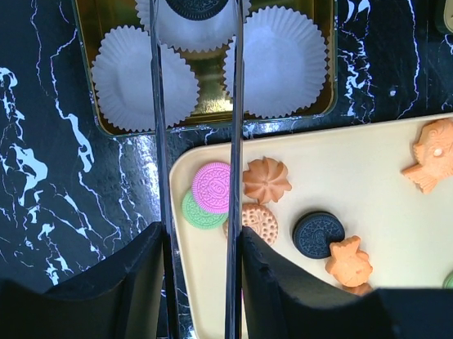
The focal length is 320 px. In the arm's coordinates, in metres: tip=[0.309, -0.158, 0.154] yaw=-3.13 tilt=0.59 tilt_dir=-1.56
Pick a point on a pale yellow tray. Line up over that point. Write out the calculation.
Pale yellow tray: pixel (345, 170)
Going straight down, the gripper lands at: (205, 173)
Offset right in the image ≈ 0.125 m
Offset up in the image ≈ 0.003 m
Image right, in the arm's axes = (cos(yaw), sin(yaw)) = (cos(-3.13), sin(-3.13)) = (-1.000, -0.012)
Image up, in the arm's axes = (-sin(yaw), cos(yaw)) = (0.012, -1.000)
Move = offset right × image right + offset up × image up = 0.125 × (-1.000, -0.012) + 0.003 × (0.012, -1.000) = (-0.125, -0.005) m
Target = tip + move = (0.309, -0.158) + (-0.125, -0.005) = (0.184, -0.163) m
Distance to move = √((-0.125)² + (-0.005)²) = 0.125 m
Lined up to begin with (within 0.02 m)? 0.125 ≥ 0.02, so no
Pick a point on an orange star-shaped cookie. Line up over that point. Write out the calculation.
Orange star-shaped cookie: pixel (348, 265)
Going straight down, the gripper lands at: (205, 173)
Offset right in the image ≈ 0.130 m
Offset up in the image ≈ -0.081 m
Image right, in the arm's axes = (cos(yaw), sin(yaw)) = (cos(-3.13), sin(-3.13)) = (-1.000, -0.012)
Image up, in the arm's axes = (-sin(yaw), cos(yaw)) = (0.012, -1.000)
Move = offset right × image right + offset up × image up = 0.130 × (-1.000, -0.012) + (-0.081) × (0.012, -1.000) = (-0.131, 0.079) m
Target = tip + move = (0.309, -0.158) + (-0.131, 0.079) = (0.178, -0.079) m
Distance to move = √((-0.131)² + 0.079²) = 0.153 m
Lined up to begin with (within 0.02 m)? 0.153 ≥ 0.02, so no
